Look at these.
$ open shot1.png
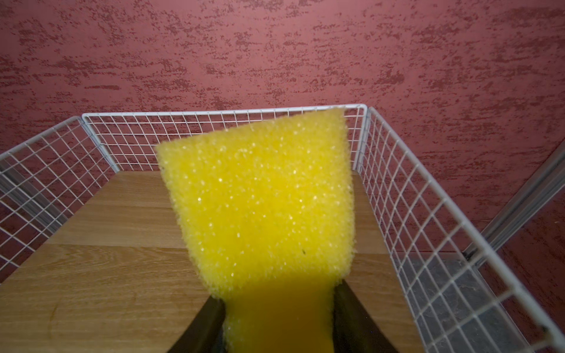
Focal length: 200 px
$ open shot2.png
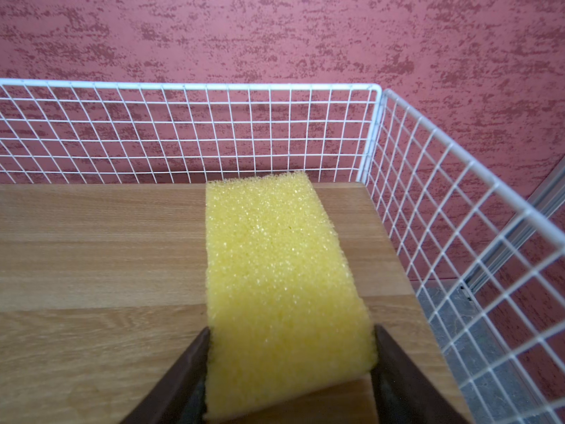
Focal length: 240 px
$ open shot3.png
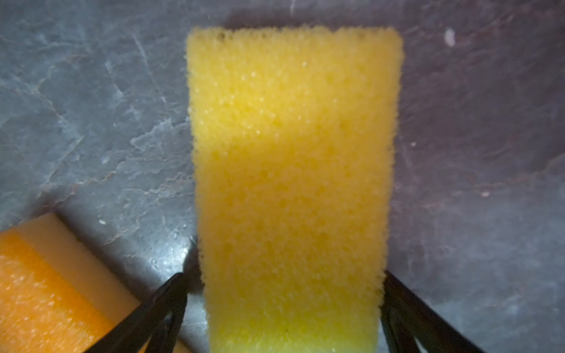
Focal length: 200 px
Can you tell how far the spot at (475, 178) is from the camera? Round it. Depth: 9 cm.
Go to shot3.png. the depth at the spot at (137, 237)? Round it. That's 9 cm.
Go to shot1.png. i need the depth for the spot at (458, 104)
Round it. I'd estimate 33 cm.
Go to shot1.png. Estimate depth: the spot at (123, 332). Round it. That's 12 cm.
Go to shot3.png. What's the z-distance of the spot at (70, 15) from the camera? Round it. It's 8 cm away.
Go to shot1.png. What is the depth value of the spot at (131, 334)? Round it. The spot at (131, 334) sits about 12 cm away.
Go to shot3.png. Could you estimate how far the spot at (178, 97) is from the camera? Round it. Maybe 8 cm.
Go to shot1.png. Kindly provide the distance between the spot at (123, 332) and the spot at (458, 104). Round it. Roughly 49 cm.
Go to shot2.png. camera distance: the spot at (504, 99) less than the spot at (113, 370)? No.
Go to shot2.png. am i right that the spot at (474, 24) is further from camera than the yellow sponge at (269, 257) Yes.
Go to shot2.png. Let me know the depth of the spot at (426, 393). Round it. The camera is 6 cm from the spot at (426, 393).
